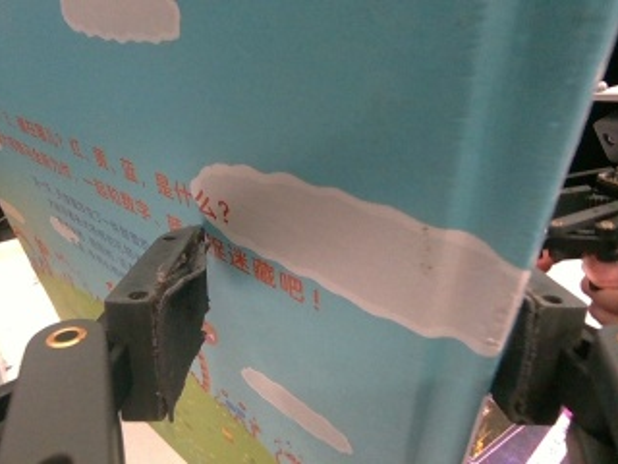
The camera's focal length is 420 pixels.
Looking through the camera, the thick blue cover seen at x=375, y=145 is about 78 mm away.
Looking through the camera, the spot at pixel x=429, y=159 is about 73 mm away.
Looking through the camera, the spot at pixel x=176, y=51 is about 79 mm away.
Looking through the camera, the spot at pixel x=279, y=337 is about 102 mm away.
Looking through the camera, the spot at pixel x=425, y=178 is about 75 mm away.
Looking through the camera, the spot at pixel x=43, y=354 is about 62 mm away.
